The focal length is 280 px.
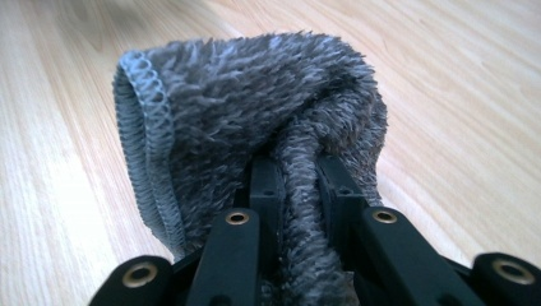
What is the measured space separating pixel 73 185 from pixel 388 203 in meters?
0.20

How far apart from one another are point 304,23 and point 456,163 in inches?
7.25

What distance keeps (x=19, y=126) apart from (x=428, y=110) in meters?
0.30

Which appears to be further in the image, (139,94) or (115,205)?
(115,205)

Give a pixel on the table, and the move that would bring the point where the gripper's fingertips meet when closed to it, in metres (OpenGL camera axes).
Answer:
(466, 96), offset (0.158, 0.055, -0.121)

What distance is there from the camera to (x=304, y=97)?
89 mm

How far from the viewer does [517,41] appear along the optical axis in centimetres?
28.3

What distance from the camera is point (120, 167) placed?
0.18m

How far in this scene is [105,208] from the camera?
161 mm

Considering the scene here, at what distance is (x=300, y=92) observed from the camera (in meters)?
0.09

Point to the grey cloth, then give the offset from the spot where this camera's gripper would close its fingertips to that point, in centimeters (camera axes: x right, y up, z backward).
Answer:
(255, 139), offset (-1.3, 1.1, 2.4)

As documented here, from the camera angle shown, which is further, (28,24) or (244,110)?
(28,24)

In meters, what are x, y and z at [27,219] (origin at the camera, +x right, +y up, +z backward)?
(-0.136, -0.038, -0.154)

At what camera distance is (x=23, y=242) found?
14.8cm

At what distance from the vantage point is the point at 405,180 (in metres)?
0.19

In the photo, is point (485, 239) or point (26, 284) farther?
point (485, 239)

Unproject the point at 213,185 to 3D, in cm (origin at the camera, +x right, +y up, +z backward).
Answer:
(-1.8, -1.0, -8.7)

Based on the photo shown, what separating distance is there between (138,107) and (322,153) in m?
0.06

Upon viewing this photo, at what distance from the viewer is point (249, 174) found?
0.302 feet
